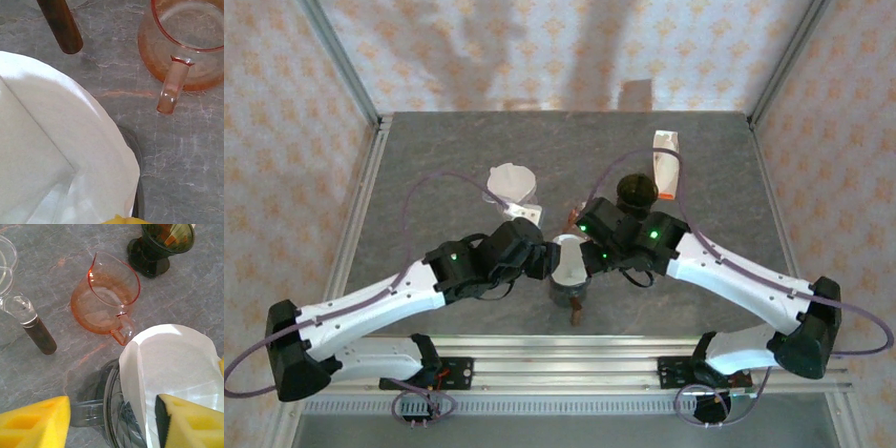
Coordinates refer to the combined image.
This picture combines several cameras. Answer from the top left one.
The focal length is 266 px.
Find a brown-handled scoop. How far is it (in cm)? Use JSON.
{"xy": [60, 22], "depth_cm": 21.7}
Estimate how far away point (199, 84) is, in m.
0.25
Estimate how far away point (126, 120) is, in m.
0.27
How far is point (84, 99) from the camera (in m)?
0.10
